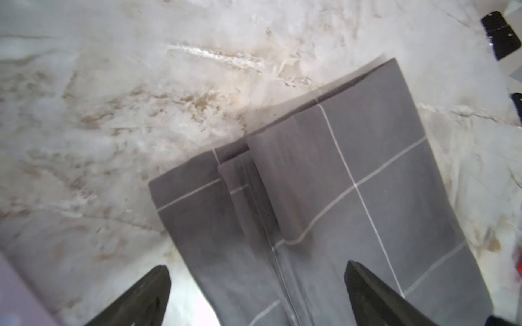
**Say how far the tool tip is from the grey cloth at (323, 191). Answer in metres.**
About 0.069 metres.

